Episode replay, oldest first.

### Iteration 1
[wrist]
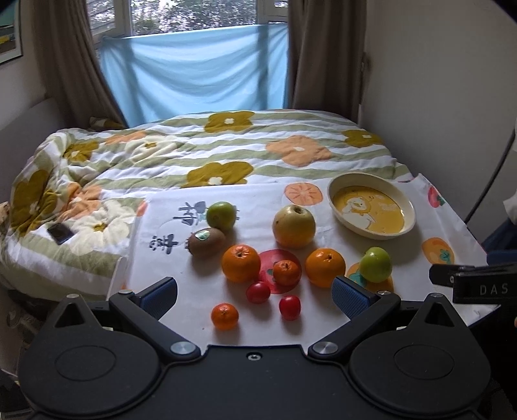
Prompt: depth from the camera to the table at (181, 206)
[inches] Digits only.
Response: 18.6

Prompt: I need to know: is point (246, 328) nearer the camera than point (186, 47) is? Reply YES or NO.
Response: YES

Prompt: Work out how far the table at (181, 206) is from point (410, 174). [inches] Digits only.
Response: 34.0


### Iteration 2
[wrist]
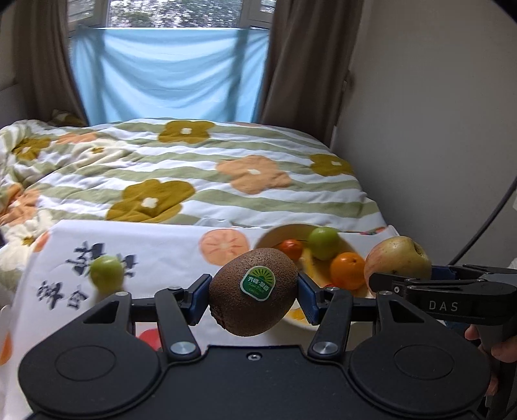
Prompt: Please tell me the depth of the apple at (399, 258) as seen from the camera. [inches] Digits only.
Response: 7.1

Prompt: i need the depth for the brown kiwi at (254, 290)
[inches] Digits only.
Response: 4.8

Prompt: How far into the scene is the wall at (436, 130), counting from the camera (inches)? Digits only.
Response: 26.4

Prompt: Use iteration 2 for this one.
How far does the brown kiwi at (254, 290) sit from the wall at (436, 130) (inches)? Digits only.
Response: 38.2


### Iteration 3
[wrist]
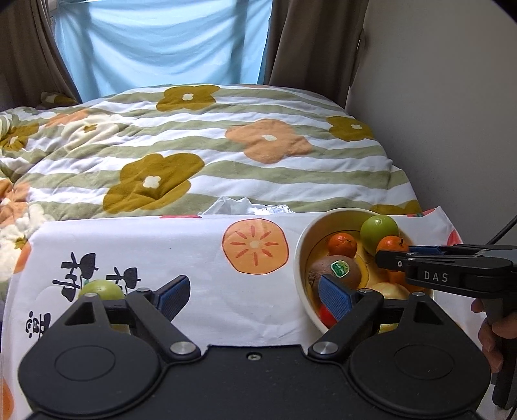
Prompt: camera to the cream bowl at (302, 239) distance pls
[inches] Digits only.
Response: 10.3

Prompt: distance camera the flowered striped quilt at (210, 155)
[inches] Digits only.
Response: 26.6

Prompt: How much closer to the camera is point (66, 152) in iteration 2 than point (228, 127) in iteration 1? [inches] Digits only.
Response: 14.8

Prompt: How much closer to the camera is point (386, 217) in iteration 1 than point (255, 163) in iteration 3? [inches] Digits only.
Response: 9.5


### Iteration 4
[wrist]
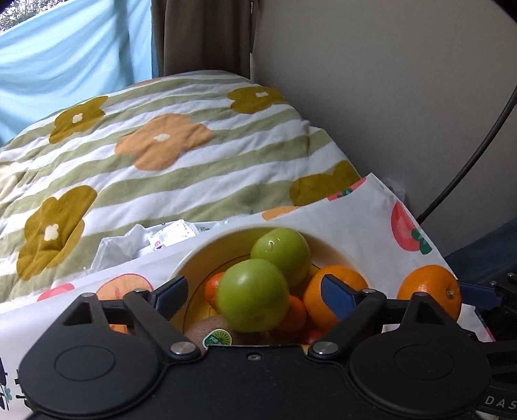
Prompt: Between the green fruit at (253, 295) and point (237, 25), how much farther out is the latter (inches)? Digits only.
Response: 30.2

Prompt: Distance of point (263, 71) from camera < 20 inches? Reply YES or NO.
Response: NO

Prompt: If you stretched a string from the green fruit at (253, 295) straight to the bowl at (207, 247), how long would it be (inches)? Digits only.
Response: 3.1

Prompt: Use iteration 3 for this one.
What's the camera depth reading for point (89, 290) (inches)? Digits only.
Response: 7.1

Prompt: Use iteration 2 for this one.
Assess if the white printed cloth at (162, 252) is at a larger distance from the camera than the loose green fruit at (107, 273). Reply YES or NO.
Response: YES

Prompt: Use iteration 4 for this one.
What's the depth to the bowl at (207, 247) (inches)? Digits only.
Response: 8.4

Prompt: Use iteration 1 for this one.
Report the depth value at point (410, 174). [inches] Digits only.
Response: 32.0

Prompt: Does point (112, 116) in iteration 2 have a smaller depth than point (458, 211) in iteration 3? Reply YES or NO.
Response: NO

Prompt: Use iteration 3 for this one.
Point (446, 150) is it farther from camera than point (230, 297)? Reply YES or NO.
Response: YES

